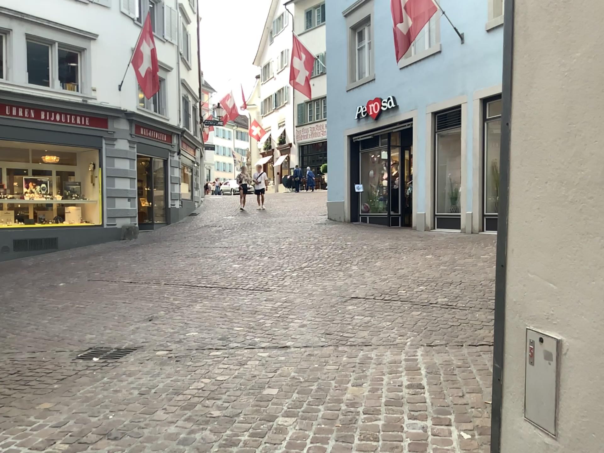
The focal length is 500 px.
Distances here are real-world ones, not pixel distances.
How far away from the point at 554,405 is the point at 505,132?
873 millimetres

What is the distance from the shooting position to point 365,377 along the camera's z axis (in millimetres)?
3299

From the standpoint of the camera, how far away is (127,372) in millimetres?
3748

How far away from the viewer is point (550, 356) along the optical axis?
59.1 inches

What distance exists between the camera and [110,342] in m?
4.77

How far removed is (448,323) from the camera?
448 cm

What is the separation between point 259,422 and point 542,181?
192 cm

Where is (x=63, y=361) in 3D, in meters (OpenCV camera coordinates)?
(-1.95, 1.12, 4.18)

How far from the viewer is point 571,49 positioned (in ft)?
4.73

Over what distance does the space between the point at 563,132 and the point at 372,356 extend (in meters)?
2.60

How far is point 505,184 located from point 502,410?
77cm

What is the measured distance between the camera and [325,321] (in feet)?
16.2

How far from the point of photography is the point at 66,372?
3816 mm

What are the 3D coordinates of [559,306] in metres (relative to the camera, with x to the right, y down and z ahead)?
(0.77, 0.23, 1.47)

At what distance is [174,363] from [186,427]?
1.32 meters

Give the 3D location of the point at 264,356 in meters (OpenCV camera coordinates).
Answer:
(-0.26, 1.03, 3.97)

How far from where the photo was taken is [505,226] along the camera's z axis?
5.62 feet

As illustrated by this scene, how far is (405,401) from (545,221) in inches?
66.6
